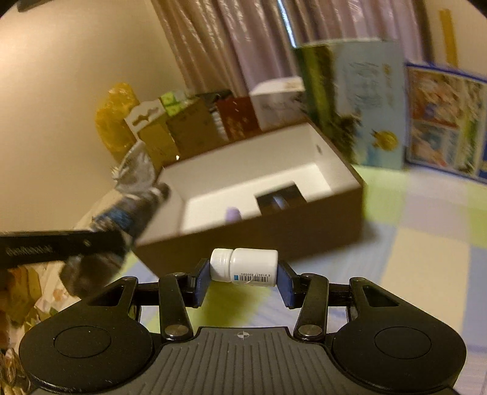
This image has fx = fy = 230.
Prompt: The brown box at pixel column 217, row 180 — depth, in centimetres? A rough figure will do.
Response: around 52 cm

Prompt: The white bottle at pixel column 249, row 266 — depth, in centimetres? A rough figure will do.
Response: around 13 cm

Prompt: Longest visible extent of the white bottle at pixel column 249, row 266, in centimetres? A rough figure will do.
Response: around 4 cm

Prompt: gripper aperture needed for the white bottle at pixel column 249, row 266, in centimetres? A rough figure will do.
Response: around 2 cm

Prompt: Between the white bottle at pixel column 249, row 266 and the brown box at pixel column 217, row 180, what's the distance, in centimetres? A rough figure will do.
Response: around 41 cm

